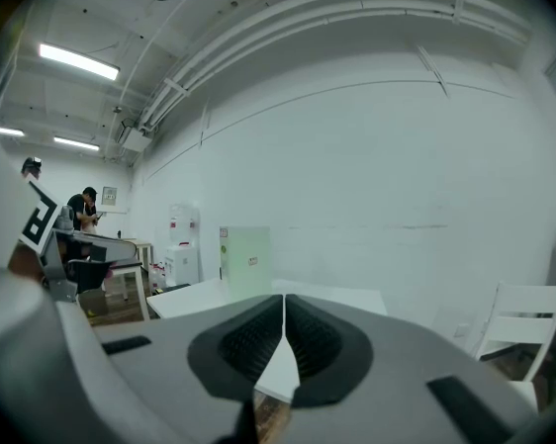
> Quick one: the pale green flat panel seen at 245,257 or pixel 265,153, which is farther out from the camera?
Pixel 265,153, by depth.
